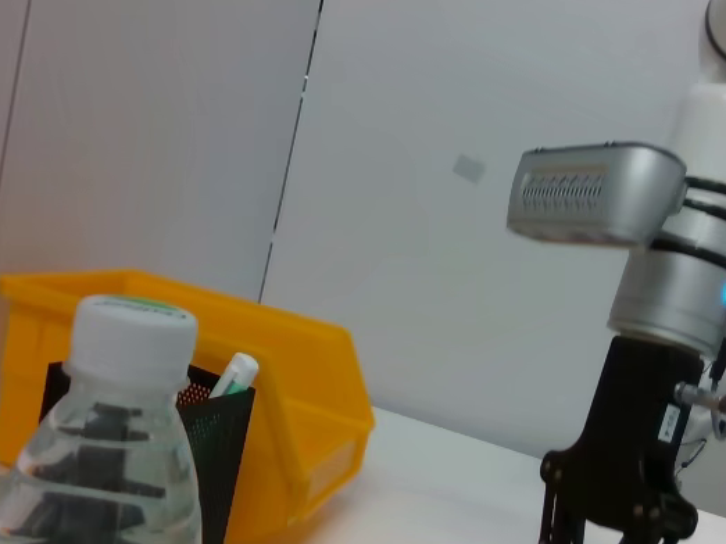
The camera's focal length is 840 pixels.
how far behind point 153,433, depth-wise, is point 293,43 (centimetres)? Tell me briefly. -> Looks like 64.8 centimeters.
Measured from the camera, is point 351,396 farther than point 582,68? -> No.
the depth at point 178,211 (centimetres)? Tell me briefly. -> Roughly 74.7 centimeters from the viewpoint.
Ranking point 508,276 and point 20,247 by distance from the camera, which comes out farther? Answer in a sentence. -> That's point 508,276.
How far off is point 582,68 from point 178,211 (centimetres)? Answer in a sentence. -> My estimate is 41.1 centimeters.
